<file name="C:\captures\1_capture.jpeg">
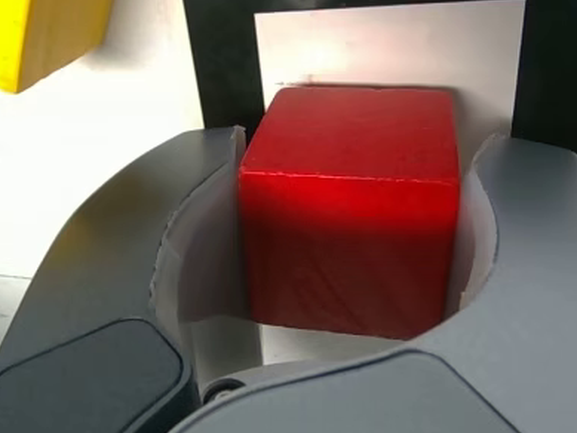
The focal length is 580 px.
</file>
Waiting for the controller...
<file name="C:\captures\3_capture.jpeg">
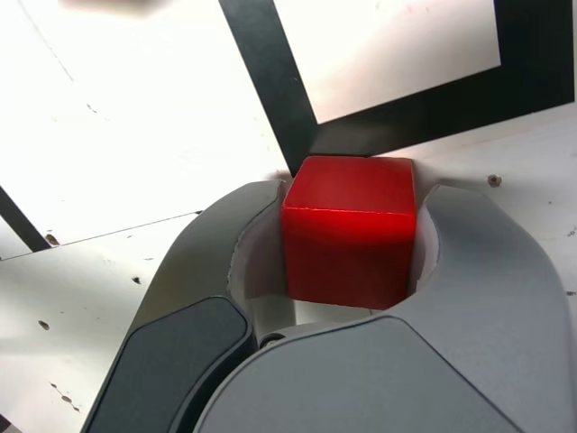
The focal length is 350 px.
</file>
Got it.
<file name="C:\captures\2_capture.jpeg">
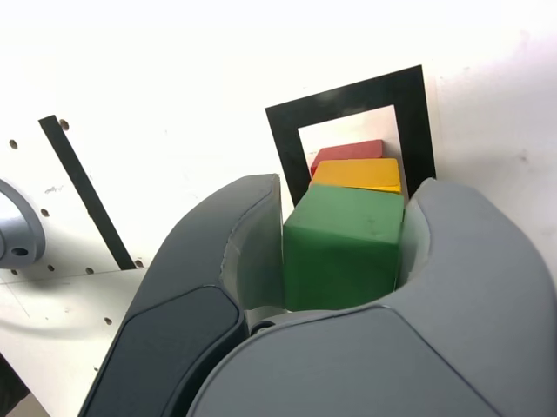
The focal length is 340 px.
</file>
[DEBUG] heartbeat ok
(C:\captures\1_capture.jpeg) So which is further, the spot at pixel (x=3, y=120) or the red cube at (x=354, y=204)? The spot at pixel (x=3, y=120)
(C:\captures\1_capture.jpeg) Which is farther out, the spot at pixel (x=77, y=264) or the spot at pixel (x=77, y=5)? The spot at pixel (x=77, y=5)
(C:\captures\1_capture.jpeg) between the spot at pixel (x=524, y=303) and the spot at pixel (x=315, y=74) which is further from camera The spot at pixel (x=315, y=74)
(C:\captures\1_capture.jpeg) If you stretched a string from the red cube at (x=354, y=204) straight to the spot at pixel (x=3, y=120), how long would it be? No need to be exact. Roughly 12cm
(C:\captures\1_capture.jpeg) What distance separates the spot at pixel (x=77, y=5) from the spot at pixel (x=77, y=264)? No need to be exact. Roughly 7cm
